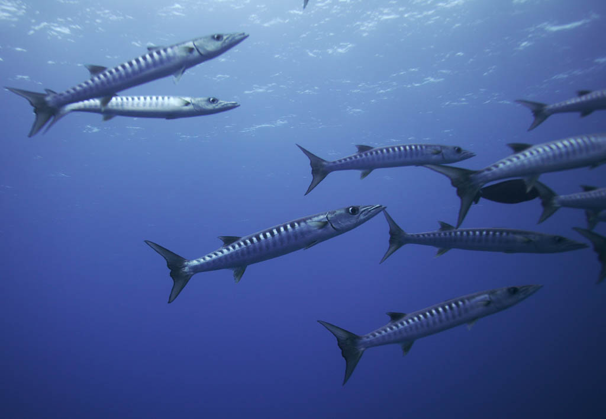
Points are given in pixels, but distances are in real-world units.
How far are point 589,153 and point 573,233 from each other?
2816 inches

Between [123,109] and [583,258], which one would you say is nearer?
[123,109]

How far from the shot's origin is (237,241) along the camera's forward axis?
431cm

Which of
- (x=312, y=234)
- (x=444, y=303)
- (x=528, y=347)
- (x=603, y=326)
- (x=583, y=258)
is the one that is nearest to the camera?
(x=312, y=234)

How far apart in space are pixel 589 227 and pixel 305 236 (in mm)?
5664

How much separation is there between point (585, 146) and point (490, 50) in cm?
1990

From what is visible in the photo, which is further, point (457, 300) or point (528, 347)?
point (528, 347)

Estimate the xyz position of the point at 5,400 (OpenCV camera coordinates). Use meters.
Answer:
(-36.10, 23.13, 41.31)

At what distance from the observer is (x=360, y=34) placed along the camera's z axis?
739 inches

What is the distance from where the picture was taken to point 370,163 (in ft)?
20.4

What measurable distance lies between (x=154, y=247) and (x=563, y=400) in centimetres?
3732

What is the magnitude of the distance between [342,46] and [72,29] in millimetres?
13843

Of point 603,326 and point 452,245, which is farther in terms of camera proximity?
point 603,326

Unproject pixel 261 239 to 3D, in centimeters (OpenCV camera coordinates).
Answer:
(-52, 37, 424)

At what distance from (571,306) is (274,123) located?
58.5 meters

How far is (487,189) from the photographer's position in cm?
490

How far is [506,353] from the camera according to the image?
39188 mm

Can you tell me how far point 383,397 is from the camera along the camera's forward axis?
3812 centimetres

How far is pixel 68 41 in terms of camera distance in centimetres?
1716

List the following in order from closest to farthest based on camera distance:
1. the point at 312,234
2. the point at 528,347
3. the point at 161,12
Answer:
1. the point at 312,234
2. the point at 161,12
3. the point at 528,347

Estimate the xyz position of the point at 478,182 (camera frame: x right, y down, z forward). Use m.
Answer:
(2.40, -0.36, 4.65)

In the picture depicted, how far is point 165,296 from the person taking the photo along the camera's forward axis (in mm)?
66500

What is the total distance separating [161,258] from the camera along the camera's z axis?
58469mm
